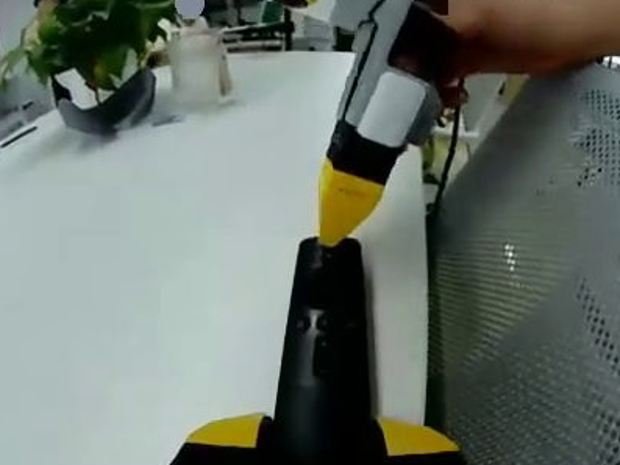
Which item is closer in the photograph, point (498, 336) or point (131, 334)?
point (498, 336)

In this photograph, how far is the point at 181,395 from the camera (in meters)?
0.134

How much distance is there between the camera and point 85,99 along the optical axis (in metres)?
0.459

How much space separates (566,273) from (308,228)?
17.0 centimetres

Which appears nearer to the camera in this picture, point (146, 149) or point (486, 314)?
point (486, 314)

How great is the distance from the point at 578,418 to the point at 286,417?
0.109 metres

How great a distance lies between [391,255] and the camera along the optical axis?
8.41 inches

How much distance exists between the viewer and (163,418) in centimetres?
12.3

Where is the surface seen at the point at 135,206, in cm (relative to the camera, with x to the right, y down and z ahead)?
(-15.7, -2.5, 26.8)

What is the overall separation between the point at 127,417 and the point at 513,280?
19.8cm

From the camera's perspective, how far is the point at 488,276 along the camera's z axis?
15.6 centimetres

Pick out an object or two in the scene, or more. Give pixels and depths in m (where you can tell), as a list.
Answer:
- clear glass jar (200, 63)
- black remote control (320, 367): 0.130 m
- leafy green plant (97, 31): 0.377 m
- broad white table (89, 258): 0.212 m

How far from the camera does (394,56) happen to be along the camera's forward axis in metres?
0.117

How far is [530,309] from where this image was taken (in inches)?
4.76

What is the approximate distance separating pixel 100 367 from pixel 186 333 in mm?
55

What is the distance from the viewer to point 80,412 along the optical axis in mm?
118

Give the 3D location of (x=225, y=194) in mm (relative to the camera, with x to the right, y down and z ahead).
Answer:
(-73, -33, 279)

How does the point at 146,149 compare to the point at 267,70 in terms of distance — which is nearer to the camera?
the point at 146,149
